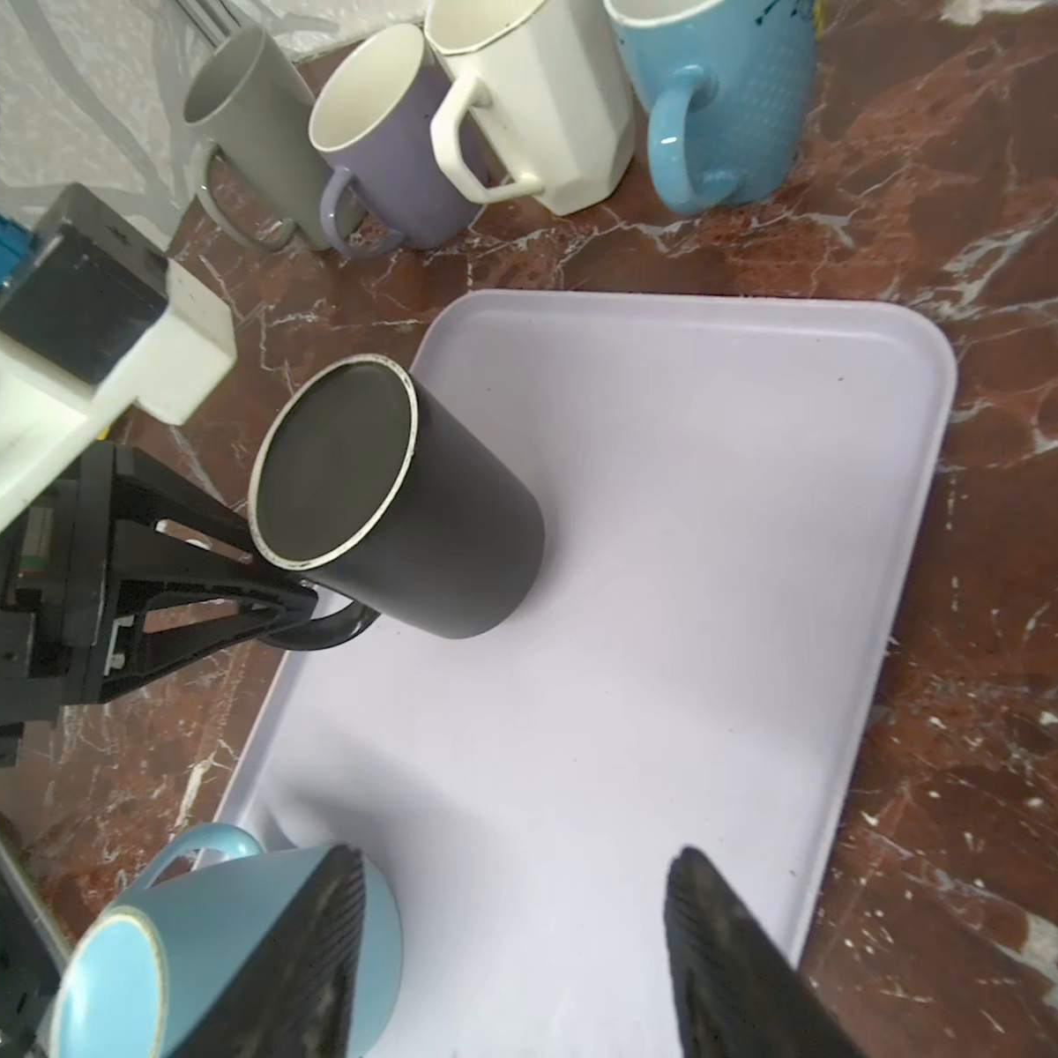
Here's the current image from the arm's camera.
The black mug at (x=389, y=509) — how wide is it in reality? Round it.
Edge to edge, the black mug at (x=389, y=509) spans 3 inches.
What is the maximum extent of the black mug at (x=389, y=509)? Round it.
The maximum extent of the black mug at (x=389, y=509) is roughly 5 inches.
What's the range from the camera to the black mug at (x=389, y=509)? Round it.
The black mug at (x=389, y=509) is at a depth of 8 inches.
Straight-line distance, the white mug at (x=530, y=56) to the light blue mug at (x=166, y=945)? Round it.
The distance of the white mug at (x=530, y=56) from the light blue mug at (x=166, y=945) is about 14 inches.
